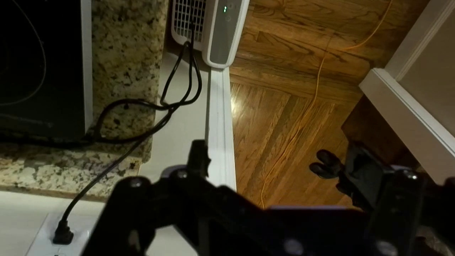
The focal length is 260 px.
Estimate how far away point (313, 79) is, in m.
1.539
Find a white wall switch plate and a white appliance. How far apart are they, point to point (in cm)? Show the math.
White wall switch plate: pixel (81, 223), depth ≈ 43.2 cm
White appliance: pixel (218, 14), depth ≈ 81.2 cm
Offset in the image plane ≈ 55.4 cm
Depth offset = 81.2 − 43.2 = 38.0 cm
Distance = √(offset in the image plane² + depth offset²) = √(55.4² + 38.0²) = 67.2 cm
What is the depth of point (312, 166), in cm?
206.5
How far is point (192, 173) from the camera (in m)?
0.120
